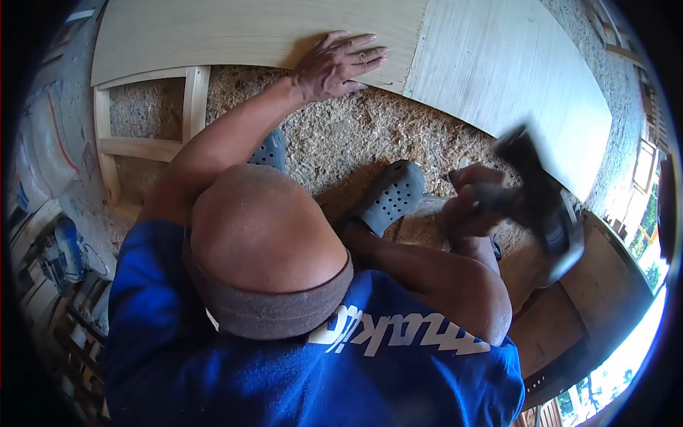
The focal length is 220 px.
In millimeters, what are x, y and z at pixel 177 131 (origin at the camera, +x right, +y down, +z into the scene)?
(-447, -214, 440)

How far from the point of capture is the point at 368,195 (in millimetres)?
545

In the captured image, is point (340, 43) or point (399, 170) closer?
point (340, 43)

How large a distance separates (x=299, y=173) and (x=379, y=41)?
350 millimetres

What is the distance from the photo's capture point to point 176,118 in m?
0.42

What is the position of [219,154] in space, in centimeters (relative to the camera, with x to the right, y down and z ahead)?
(-14.2, -6.5, 22.1)

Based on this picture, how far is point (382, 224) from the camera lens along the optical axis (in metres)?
0.50

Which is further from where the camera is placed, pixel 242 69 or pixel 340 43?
pixel 242 69

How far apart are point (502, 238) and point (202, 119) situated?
40.52 inches

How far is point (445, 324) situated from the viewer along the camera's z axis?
168 mm

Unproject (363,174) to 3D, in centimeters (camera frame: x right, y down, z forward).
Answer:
(5.4, -8.7, 52.8)

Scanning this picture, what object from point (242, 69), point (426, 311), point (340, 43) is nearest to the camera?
point (426, 311)

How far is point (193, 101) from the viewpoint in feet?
1.14

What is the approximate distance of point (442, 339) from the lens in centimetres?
15.7

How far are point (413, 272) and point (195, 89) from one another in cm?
53.4

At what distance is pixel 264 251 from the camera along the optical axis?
10.3 centimetres

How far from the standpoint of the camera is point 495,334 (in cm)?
14.7

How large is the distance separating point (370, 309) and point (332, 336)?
0.299ft

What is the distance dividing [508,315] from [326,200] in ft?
1.57

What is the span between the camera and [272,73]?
38.6 cm

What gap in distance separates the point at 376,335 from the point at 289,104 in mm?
325

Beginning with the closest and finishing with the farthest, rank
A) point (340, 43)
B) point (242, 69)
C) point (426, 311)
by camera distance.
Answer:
point (426, 311) < point (340, 43) < point (242, 69)
